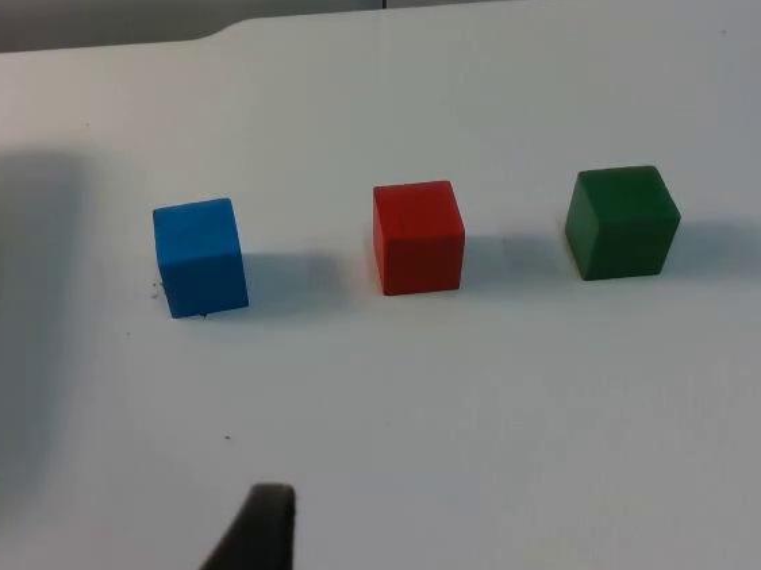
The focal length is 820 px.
### Can I get the width of the green cube at (623, 222)?
About 0.074 metres.

### I need the width of the blue cube at (200, 257).
About 0.049 metres.

### how far away is the green cube at (623, 222) from the red cube at (418, 235)
About 0.119 metres.

### How big is the blue cube at (200, 257) along its longest side?
About 0.070 metres.

